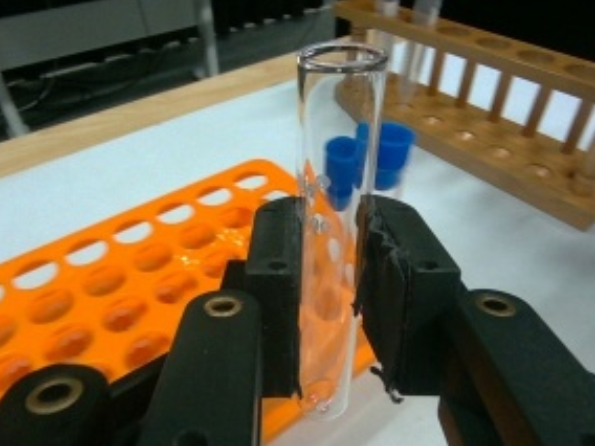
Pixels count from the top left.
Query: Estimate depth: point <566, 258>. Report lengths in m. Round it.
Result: 0.27
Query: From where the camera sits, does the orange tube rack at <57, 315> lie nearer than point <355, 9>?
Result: yes
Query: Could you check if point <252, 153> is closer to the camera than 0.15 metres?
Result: no
